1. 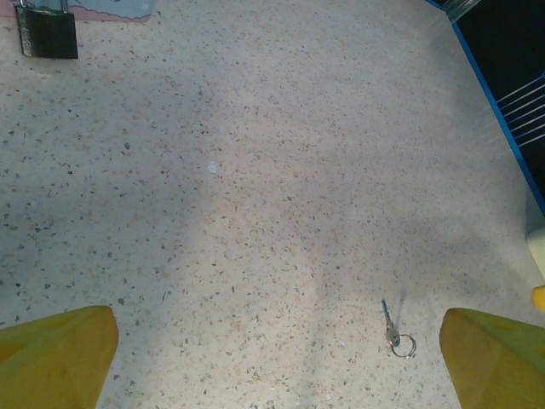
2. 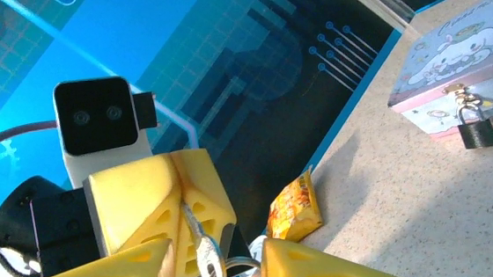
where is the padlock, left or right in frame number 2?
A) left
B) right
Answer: B
